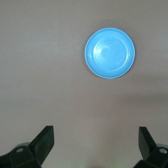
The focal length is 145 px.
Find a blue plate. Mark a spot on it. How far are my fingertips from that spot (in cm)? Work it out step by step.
Where the fingertips would meet: at (95, 134), depth ~ 16.4 cm
Blue plate: at (110, 52), depth ~ 59.5 cm
Forward = object depth - fingertip depth = 59.5 - 16.4 = 43.1 cm
Right of the fingertips ~ 3.1 cm
Down from the fingertips ~ -17.5 cm
Distance = sqrt(forward**2 + right**2 + down**2) = sqrt(43.1**2 + 3.1**2 + (-17.5)**2) = 46.6 cm
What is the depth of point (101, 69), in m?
0.601
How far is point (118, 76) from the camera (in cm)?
58.4
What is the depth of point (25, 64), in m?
0.613
